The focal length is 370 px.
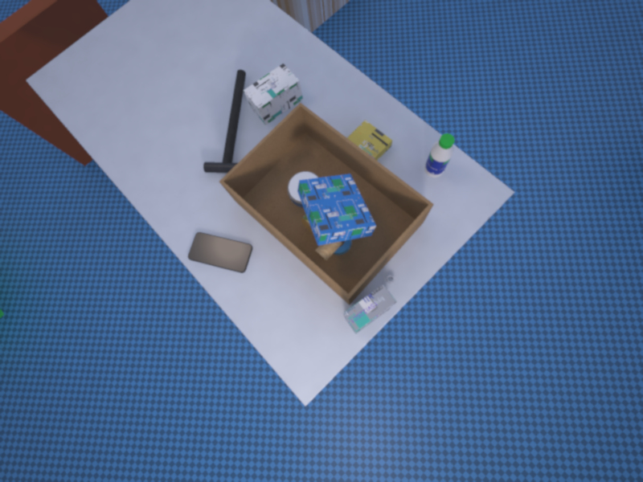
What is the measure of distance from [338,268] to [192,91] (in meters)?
0.647

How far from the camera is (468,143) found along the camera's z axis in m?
1.802

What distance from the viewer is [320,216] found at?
719 mm

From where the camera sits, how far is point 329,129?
0.822m

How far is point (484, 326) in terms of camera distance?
1.567 m

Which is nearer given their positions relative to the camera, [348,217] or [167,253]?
[348,217]

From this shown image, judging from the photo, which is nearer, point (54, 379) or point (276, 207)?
point (276, 207)

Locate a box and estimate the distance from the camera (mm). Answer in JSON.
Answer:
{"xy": [369, 308], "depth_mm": 649}

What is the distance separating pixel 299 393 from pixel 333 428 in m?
0.858

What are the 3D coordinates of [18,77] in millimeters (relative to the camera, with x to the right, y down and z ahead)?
(-1198, -648, 1452)

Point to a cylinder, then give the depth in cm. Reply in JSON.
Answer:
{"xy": [327, 250], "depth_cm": 76.3}

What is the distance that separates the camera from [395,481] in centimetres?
144.0

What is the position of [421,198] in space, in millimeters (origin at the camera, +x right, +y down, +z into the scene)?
(205, -88, 752)

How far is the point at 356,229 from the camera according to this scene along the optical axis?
71.8cm

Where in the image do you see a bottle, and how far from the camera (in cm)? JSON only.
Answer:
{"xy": [440, 156], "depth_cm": 79.8}

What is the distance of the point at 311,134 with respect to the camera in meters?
0.926

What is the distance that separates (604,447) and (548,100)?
1.552 metres

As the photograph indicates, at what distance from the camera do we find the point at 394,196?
84.6 cm

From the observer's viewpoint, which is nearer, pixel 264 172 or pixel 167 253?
pixel 264 172

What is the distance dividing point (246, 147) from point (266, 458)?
4.131ft
